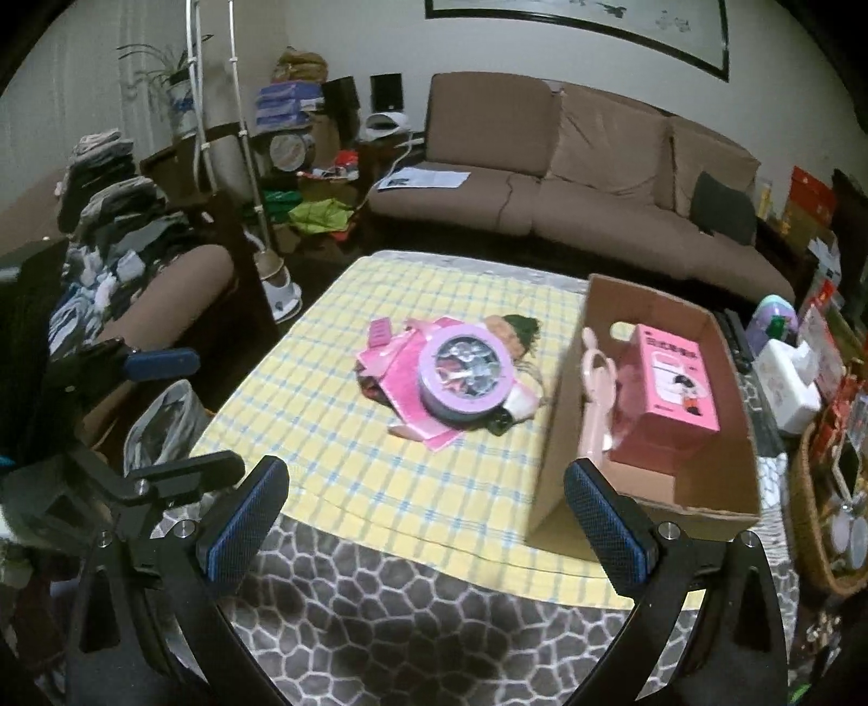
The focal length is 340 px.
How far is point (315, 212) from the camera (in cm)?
128.2
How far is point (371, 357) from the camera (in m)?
0.430
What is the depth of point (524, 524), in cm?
30.1
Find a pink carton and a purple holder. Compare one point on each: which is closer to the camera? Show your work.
Pink carton: pixel (664, 420), depth ≈ 26.7 cm
Purple holder: pixel (447, 405), depth ≈ 35.2 cm
Compare the depths: 26.7 < 35.2
Answer: pink carton
